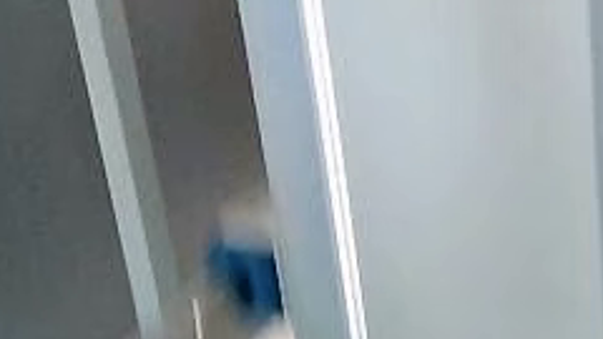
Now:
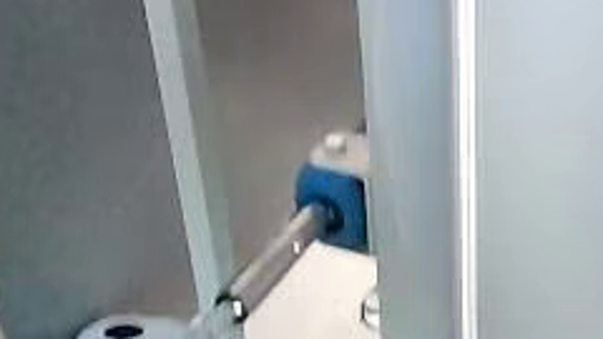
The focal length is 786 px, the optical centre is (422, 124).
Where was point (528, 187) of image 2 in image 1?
[411, 227]
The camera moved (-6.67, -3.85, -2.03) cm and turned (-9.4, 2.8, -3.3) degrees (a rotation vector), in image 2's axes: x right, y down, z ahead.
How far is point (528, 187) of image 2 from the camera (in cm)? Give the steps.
Same point in image 1: (411, 227)
Lens distortion: small
Without the rotation = (411, 227) rotated by (9.4, -2.8, 3.3) degrees = (371, 96)
Disparity in x = 371 - 528 = -157 px
Pixels from centre = 371 - 422 = -51 px
Depth = (focal length * move right - pixels from centre * move ahead) / disparity = (786 * (-6.67) - (-51) * (-2.03)) / (-157) = (-5242.62 - 103.53) / (-157) = -5346.15 / (-157) = 34.1 cm
